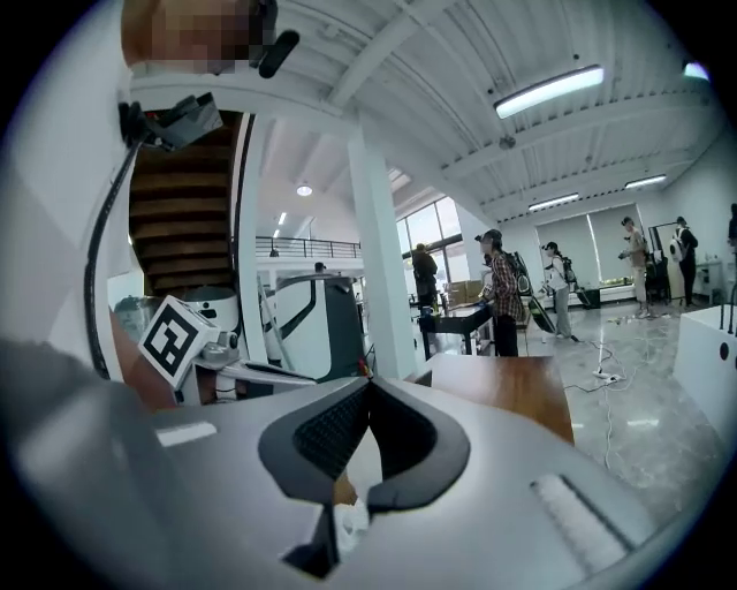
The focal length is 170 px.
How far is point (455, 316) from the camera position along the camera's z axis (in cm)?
137.0

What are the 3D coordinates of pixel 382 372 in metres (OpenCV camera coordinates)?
(0.100, 0.608, 1.263)

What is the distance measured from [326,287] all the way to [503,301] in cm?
164.6

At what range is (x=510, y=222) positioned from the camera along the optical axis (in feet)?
13.048

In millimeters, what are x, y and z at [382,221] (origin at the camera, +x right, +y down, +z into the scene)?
(96, -523, 1220)

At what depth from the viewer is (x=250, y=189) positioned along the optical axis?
34.68 inches

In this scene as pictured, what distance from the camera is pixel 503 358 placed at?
0.667 metres

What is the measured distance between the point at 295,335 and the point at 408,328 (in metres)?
0.851

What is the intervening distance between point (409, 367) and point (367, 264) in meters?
0.828

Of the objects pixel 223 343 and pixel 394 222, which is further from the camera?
pixel 394 222

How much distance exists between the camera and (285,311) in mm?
1272

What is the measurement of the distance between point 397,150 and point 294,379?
91.08 inches

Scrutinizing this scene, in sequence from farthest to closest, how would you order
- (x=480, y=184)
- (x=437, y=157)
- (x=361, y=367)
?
1. (x=480, y=184)
2. (x=437, y=157)
3. (x=361, y=367)

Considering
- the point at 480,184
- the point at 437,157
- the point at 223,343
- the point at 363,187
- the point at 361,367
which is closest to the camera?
the point at 223,343

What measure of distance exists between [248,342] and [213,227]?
1696 mm

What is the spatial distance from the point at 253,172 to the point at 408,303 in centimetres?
142.9

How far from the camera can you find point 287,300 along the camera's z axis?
4.189 ft

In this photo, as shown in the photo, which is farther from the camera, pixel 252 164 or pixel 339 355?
pixel 339 355

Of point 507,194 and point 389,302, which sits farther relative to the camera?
point 507,194

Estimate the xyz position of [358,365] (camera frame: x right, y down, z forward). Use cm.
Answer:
(-9.5, 62.7, 143.7)

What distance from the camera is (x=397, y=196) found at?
606.7 cm

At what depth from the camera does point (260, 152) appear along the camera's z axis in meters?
0.904

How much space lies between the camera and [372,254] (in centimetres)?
125.1
